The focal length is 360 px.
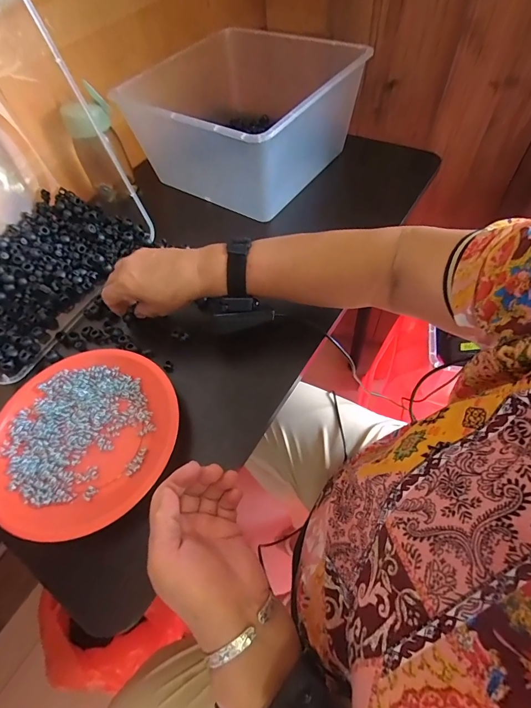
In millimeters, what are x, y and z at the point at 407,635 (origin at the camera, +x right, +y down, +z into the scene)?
(76, 152, 194)

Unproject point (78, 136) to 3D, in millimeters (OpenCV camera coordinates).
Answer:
(-284, -331, 545)

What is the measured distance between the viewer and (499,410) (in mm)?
218

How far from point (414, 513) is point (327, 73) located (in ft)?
2.307

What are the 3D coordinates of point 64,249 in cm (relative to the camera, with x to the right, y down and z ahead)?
(-28.6, -14.9, 51.1)

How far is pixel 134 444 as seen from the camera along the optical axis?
0.379m

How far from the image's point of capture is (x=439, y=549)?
20.3 cm

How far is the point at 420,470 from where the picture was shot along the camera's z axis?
234 mm

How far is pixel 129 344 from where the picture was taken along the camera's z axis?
443mm

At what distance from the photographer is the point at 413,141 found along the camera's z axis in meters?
0.707

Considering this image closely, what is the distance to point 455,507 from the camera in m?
0.207

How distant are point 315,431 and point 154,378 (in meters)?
0.261

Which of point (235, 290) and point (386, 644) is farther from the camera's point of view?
point (235, 290)

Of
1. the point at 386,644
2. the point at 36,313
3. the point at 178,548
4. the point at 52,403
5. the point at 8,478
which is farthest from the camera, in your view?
the point at 36,313

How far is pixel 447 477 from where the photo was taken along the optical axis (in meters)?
0.218

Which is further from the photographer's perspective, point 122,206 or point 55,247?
point 122,206

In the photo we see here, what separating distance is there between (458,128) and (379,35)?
21.5 cm

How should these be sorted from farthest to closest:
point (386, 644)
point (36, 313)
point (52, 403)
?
point (36, 313), point (52, 403), point (386, 644)

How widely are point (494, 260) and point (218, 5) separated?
0.776 m

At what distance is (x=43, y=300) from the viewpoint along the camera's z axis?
48.4 cm

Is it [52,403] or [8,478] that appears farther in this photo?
[52,403]

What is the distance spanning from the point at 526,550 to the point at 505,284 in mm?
163

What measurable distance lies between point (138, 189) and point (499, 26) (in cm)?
74.5
